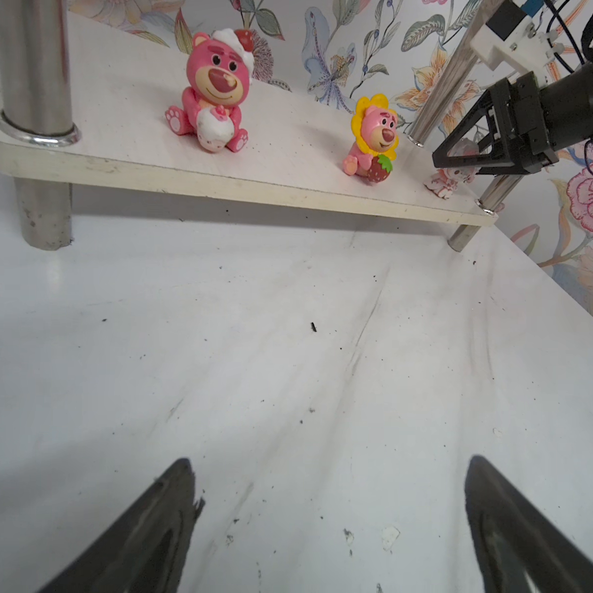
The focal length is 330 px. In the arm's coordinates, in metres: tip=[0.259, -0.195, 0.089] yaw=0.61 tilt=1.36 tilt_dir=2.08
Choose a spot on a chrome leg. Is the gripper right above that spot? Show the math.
Chrome leg: pixel (28, 21)
Spot straight below the gripper: (243, 559)
Gap right in the image ≈ -0.145 m
Gap up in the image ≈ 0.124 m
Image right, in the arm's axes = (cos(yaw), sin(yaw)) = (cos(0.61), sin(0.61)) = (0.820, 0.573)
Image up, in the arm's axes = (-sin(yaw), cos(yaw)) = (-0.573, 0.820)
Move = gap right × image right + gap up × image up = -0.145 × (0.820, 0.573) + 0.124 × (-0.573, 0.820) = (-0.190, 0.019) m
Target = tip + move = (0.259, -0.195) + (-0.190, 0.019) = (0.069, -0.176) m
Distance to move = √((-0.190)² + 0.019²) = 0.191 m
Lined up (within 0.02 m)? 0.191 ≥ 0.02, so no
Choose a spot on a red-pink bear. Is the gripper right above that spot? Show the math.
Red-pink bear: pixel (219, 68)
Spot straight below the gripper: (243, 559)
Gap right in the image ≈ -0.086 m
Gap up in the image ≈ 0.187 m
Image right, in the arm's axes = (cos(yaw), sin(yaw)) = (cos(0.61), sin(0.61)) = (0.820, 0.573)
Image up, in the arm's axes = (-sin(yaw), cos(yaw)) = (-0.573, 0.820)
Move = gap right × image right + gap up × image up = -0.086 × (0.820, 0.573) + 0.187 × (-0.573, 0.820) = (-0.178, 0.104) m
Target = tip + move = (0.259, -0.195) + (-0.178, 0.104) = (0.081, -0.091) m
Distance to move = √((-0.178)² + 0.104²) = 0.206 m
Lined up (within 0.02 m)? 0.206 ≥ 0.02, so no
